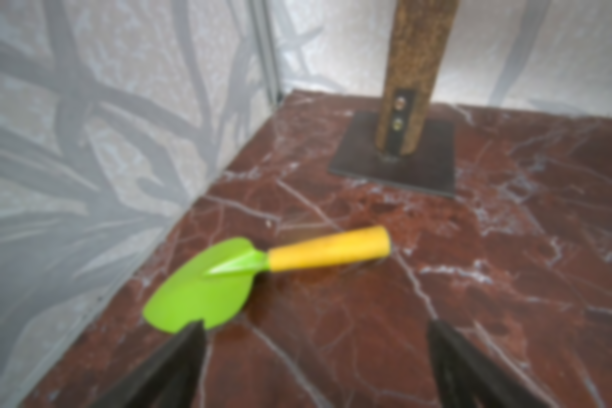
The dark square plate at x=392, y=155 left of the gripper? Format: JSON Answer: {"estimate": false}
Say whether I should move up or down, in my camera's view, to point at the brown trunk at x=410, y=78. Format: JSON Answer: {"estimate": "up"}
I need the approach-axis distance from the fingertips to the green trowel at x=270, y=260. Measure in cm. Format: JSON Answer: {"estimate_cm": 7.8}
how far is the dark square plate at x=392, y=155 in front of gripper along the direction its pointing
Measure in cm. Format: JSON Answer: {"estimate_cm": 21.3}
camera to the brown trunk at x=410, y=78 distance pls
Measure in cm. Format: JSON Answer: {"estimate_cm": 22.1}
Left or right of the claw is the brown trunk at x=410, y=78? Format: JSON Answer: {"estimate": "right"}
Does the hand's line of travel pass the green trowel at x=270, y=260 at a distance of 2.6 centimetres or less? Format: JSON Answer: {"estimate": false}
